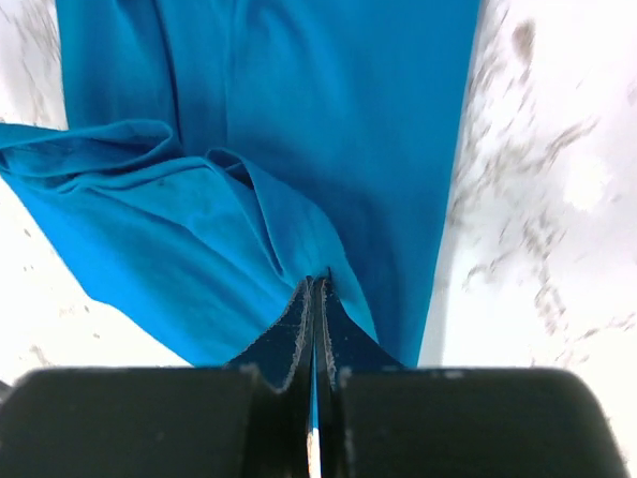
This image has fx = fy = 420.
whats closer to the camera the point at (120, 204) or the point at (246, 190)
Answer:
That would be the point at (246, 190).
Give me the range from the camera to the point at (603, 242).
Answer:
The point at (603, 242) sits about 16.3 cm away.
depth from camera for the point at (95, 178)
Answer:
Somewhere near 22.0 cm.
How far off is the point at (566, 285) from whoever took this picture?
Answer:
Looks like 17.4 cm.
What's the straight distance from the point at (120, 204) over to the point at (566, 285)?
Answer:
The distance is about 22.8 cm.
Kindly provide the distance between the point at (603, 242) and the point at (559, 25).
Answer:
Close to 8.4 cm.
